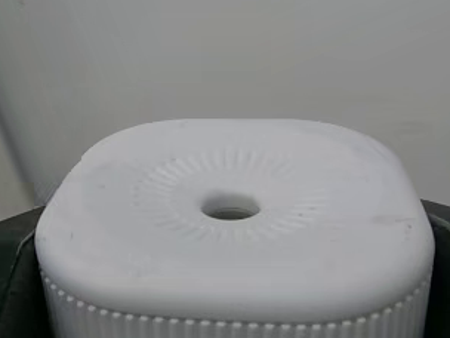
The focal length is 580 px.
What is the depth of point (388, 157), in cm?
9.7
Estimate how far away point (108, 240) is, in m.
0.07
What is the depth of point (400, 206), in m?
0.08
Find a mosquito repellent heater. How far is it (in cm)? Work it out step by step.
Position in the image: (237, 269)
Edges: (52, 317), (424, 317)
Size in the image = 424 - 52 = 372 px
Actual size ~ 4.8 cm
Depth = focal length * actual size / size in the image = 580 * 4.8 / 372 = 7.5 cm
